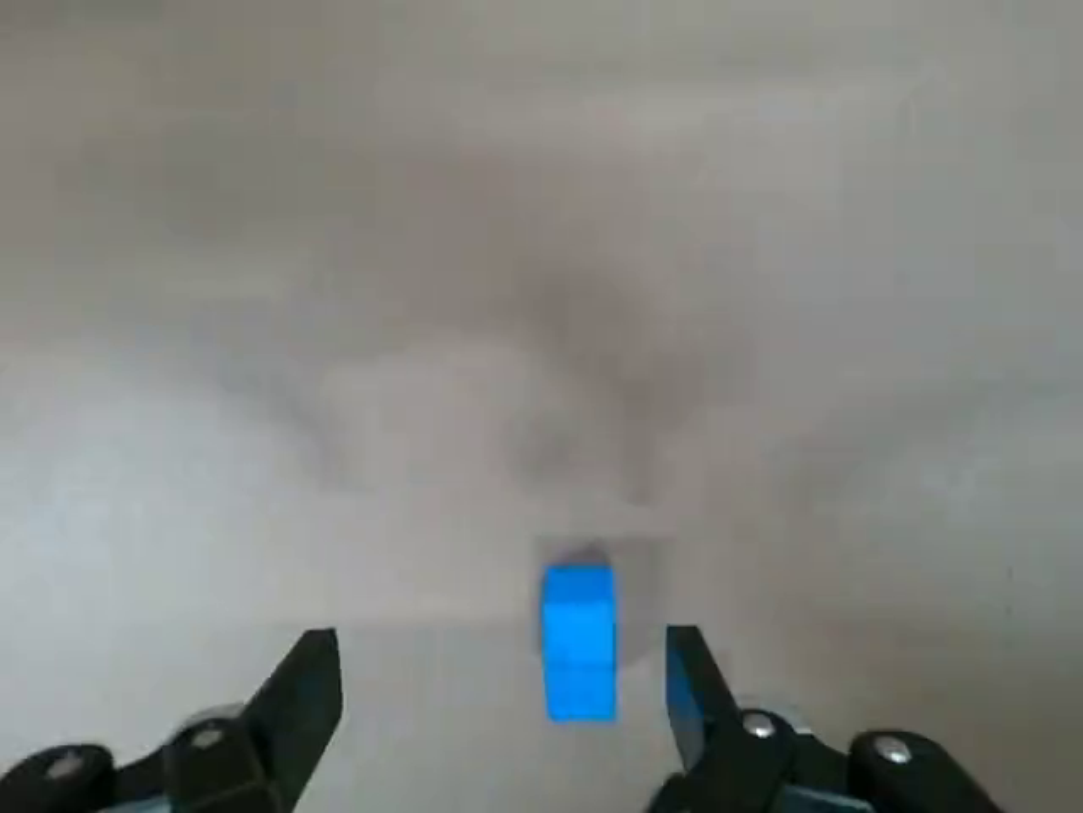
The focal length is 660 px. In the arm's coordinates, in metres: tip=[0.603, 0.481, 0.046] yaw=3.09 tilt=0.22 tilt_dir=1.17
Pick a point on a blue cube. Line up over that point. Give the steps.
Blue cube: pixel (581, 642)
Going straight down, the gripper lands at: (524, 557)
Offset right in the image ≈ 0.018 m
Offset up in the image ≈ -0.011 m
Image right, in the arm's axes = (cos(yaw), sin(yaw)) = (cos(3.09), sin(3.09)) = (-0.999, 0.052)
Image up, in the arm's axes = (-sin(yaw), cos(yaw)) = (-0.052, -0.999)
Move = offset right · image right + offset up · image up = 0.018 · (-0.999, 0.052) + (-0.011) · (-0.052, -0.999) = (-0.017, 0.012) m
Target = tip + move = (0.603, 0.481) + (-0.017, 0.012) = (0.586, 0.493) m
Distance to move = √((-0.017)² + 0.012²) = 0.021 m
Lined up before moving (within 0.02 m)? 0.021 ≥ 0.02, so no
